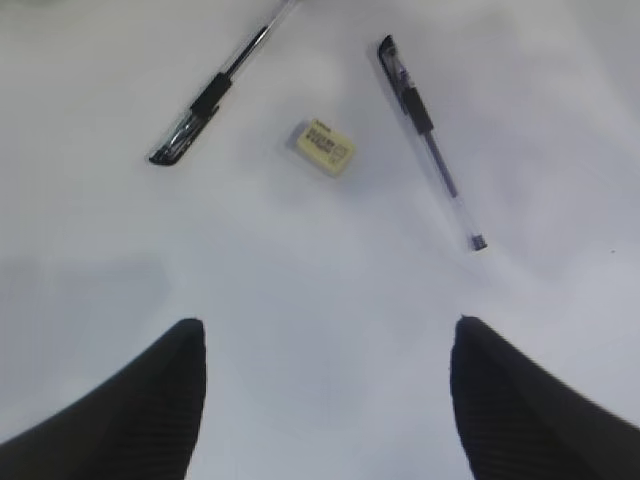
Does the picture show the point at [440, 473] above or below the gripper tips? below
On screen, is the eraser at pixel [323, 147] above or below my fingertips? above
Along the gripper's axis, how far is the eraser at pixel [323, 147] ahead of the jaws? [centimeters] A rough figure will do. 19
